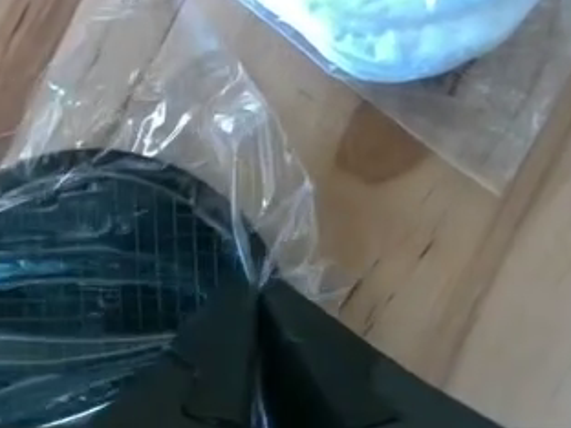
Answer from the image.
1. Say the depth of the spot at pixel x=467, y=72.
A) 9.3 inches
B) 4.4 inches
B)
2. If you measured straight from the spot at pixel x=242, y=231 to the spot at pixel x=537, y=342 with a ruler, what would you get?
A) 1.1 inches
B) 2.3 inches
B)
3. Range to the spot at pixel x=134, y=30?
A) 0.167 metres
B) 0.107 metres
B)
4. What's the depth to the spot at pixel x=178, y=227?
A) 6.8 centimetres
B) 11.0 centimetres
B)
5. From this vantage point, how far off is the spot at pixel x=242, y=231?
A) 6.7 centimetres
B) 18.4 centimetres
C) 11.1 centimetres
C)
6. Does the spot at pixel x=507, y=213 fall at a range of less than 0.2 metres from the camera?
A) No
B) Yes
B)
